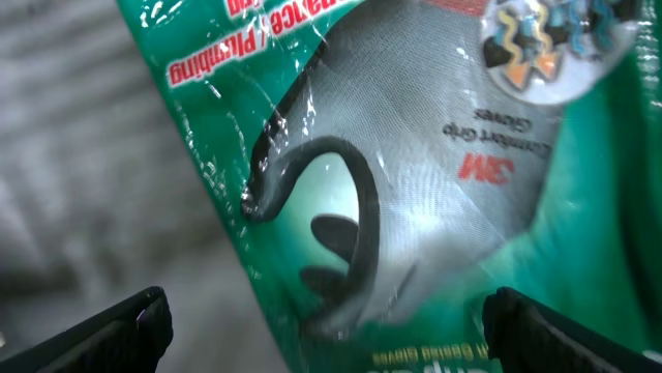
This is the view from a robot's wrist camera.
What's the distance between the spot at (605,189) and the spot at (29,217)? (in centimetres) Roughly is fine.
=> 19
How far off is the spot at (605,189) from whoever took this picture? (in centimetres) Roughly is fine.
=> 9
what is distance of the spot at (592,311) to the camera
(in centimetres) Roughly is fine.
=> 10
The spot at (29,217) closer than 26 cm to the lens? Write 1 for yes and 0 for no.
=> 1
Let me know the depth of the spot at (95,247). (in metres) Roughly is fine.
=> 0.13
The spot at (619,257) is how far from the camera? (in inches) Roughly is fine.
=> 4
